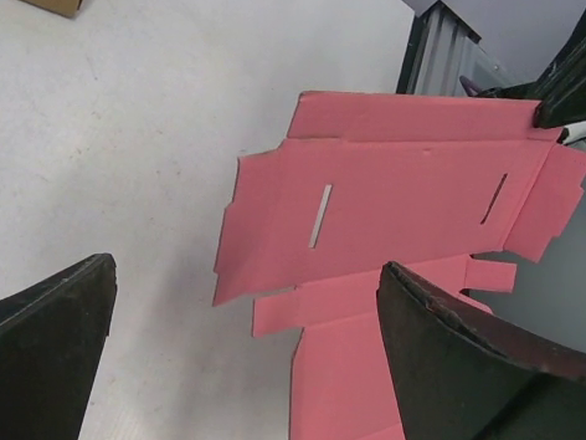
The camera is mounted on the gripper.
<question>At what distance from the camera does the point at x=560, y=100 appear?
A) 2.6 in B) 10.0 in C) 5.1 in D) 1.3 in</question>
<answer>B</answer>
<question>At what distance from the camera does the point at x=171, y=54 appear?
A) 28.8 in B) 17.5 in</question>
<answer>B</answer>
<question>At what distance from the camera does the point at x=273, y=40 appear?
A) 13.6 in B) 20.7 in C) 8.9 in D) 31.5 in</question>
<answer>B</answer>
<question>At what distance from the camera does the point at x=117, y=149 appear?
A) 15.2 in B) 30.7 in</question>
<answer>A</answer>
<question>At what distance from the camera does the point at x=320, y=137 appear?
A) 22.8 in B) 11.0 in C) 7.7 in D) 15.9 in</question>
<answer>C</answer>
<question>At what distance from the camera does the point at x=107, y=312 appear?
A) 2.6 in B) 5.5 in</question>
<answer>B</answer>
